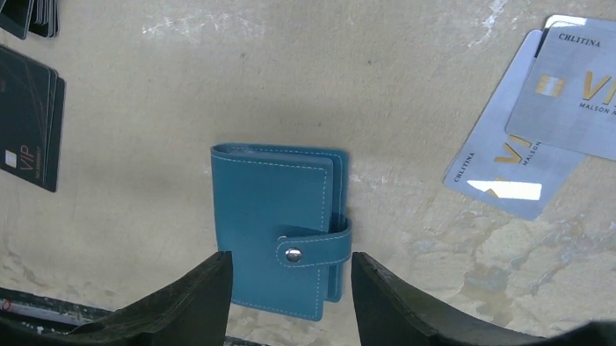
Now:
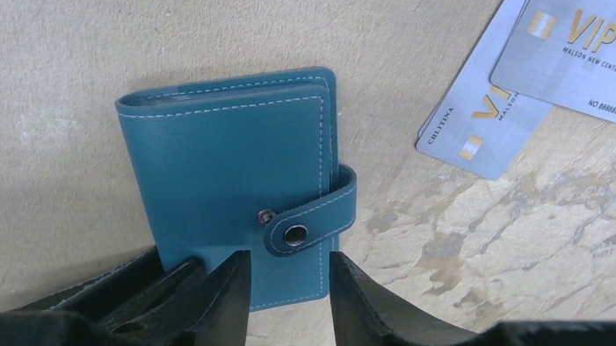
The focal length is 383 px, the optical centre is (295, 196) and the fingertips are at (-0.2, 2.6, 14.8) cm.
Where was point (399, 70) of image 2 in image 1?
[422, 123]
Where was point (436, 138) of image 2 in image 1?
[461, 177]
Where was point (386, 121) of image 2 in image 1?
[415, 161]
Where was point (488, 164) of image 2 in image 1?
[520, 204]
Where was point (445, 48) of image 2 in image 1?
[460, 106]
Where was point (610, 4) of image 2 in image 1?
out of view
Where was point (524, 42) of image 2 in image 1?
[534, 100]
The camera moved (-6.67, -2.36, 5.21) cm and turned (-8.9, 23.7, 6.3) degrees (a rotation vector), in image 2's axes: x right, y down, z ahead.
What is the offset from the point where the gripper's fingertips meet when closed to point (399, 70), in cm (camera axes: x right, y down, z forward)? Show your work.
Match in image 1: (422, 123)
Lens distortion: small
Corrected for the turn = (422, 123) rotated by (8.9, -23.7, -6.3) degrees = (249, 58)
Disparity in x = 249 - 399 = -150 px
Pixels from centre = 249 - 295 = -46 px
Depth = (focal length * move right - pixels from centre * move ahead) / disparity = (383 * (-6.67) - (-46) * 5.21) / (-150) = (-2554.61 - (-239.66)) / (-150) = -2314.95 / (-150) = 15.4 cm
Right of the camera = (x - centre x) * depth / focal length = (399 - 295) * 15.4 / 383 = 4.2 cm
Down from the camera = (y - centre y) * depth / focal length = (70 - 196) * 15.4 / 383 = -5.1 cm
From the fingertips = (right, down, depth) - fingertips = (4.2, -5.1, 15.4) - (-0.2, 2.6, 14.8) = (4.4, -7.7, 0.6) cm
Between the fingers? no
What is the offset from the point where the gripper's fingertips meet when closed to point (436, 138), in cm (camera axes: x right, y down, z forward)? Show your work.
Match in image 1: (461, 177)
Lens distortion: small
Corrected for the turn = (461, 177) rotated by (8.9, -23.7, -6.3) degrees = (289, 111)
Disparity in x = 289 - 436 = -147 px
Pixels from centre = 289 - 295 = -6 px
Depth = (focal length * move right - pixels from centre * move ahead) / disparity = (383 * (-6.67) - (-6) * 5.21) / (-147) = (-2554.61 - (-31.26)) / (-147) = -2523.35 / (-147) = 17.2 cm
Right of the camera = (x - centre x) * depth / focal length = (436 - 295) * 17.2 / 383 = 6.3 cm
Down from the camera = (y - centre y) * depth / focal length = (138 - 196) * 17.2 / 383 = -2.6 cm
From the fingertips = (right, down, depth) - fingertips = (6.3, -2.6, 17.2) - (-0.2, 2.6, 14.8) = (6.5, -5.2, 2.4) cm
Between the fingers? no
